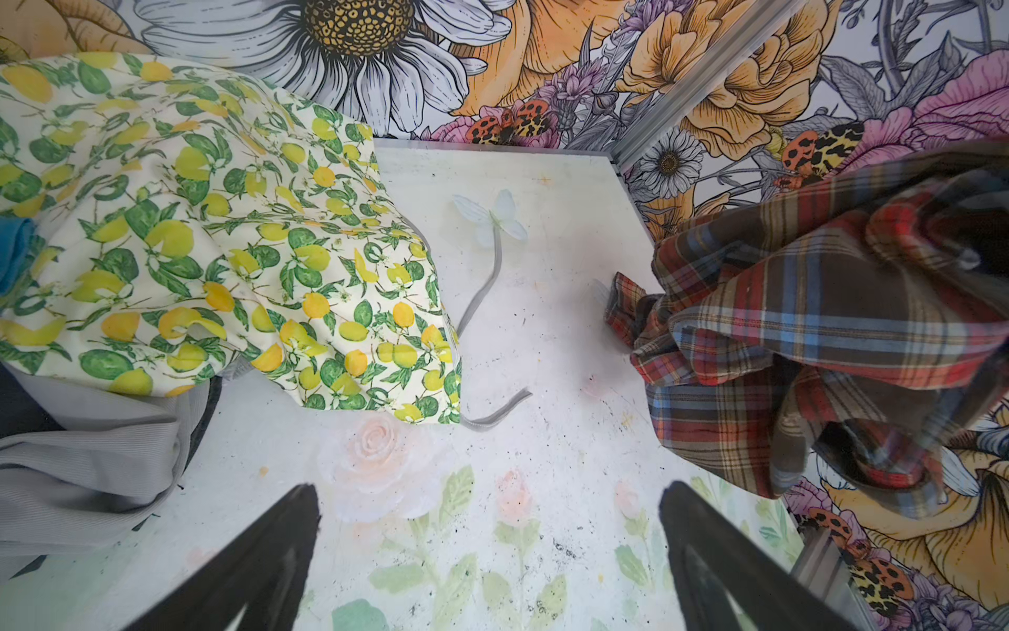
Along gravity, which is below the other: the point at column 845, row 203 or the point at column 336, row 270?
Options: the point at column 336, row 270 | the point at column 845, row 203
the point at column 336, row 270

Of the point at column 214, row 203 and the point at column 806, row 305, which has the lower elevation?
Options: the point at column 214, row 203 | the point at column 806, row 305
the point at column 214, row 203

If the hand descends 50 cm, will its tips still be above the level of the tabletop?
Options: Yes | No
No

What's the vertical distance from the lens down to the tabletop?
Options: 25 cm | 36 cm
36 cm

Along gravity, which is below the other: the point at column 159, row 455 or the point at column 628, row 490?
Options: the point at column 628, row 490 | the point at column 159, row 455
the point at column 628, row 490

